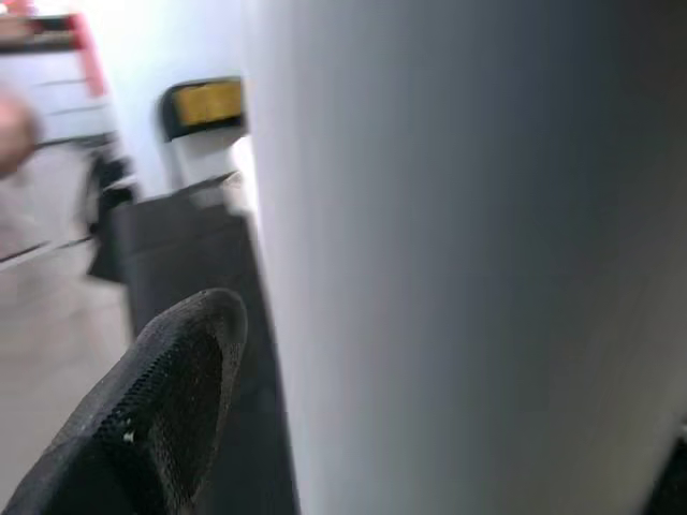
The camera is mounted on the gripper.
The distance from the camera to pixel x=236, y=312 is 8.5cm.
The distance from pixel x=597, y=205 to pixel x=150, y=356 is 6.9cm.
The range from the camera to pixel x=597, y=205 is 5.0cm.
The depth at pixel x=150, y=356 is 7.2cm.
The camera is separated from pixel x=191, y=489 by 6.4cm.
Pixel x=363, y=21 sits 6.3cm from the camera.
The depth of pixel x=454, y=190 is 5.3cm.
The camera sees pixel x=163, y=471 at a depth of 6.0cm.
